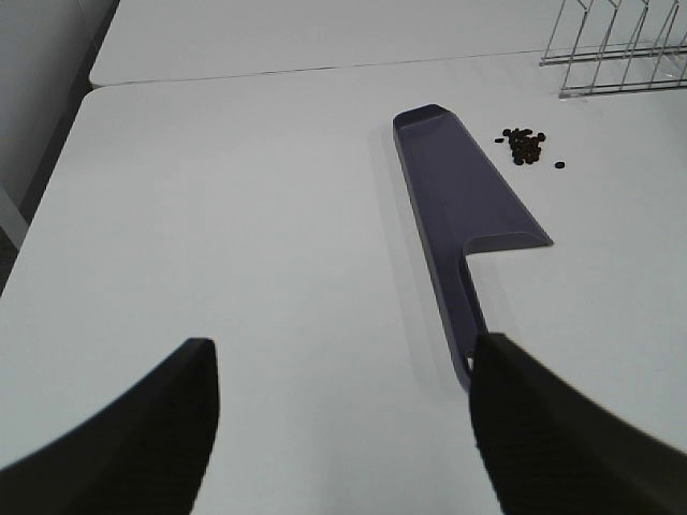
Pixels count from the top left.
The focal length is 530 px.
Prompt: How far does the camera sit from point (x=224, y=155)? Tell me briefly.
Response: Point (x=224, y=155) sits about 58.3 centimetres away.

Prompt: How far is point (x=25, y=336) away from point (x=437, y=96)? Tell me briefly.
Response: Somewhere around 49.7 centimetres.

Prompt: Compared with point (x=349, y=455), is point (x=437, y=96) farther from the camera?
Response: Yes.

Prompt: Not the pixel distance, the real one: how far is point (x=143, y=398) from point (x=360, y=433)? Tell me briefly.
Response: About 30.3 centimetres.

